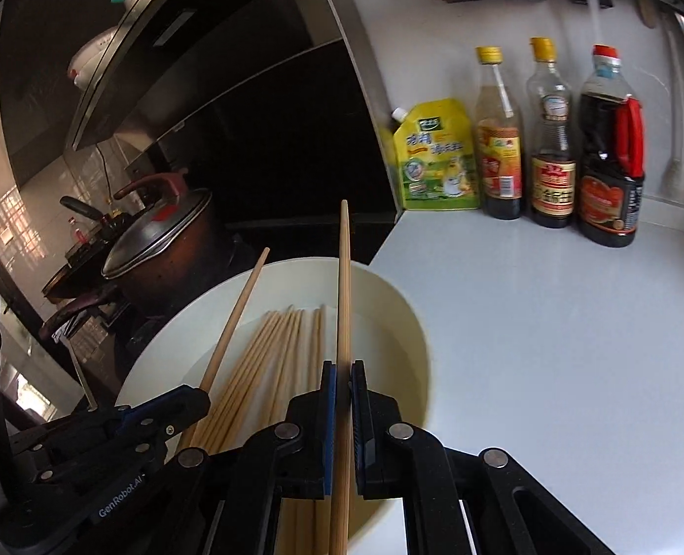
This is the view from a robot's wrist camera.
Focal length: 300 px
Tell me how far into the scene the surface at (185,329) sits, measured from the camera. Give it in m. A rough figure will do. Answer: 0.30 metres
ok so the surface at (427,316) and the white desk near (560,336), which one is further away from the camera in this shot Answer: the surface at (427,316)
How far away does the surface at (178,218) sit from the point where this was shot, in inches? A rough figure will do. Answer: 13 inches
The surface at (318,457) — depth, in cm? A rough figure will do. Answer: 7 centimetres
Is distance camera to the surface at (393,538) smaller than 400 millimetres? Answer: yes
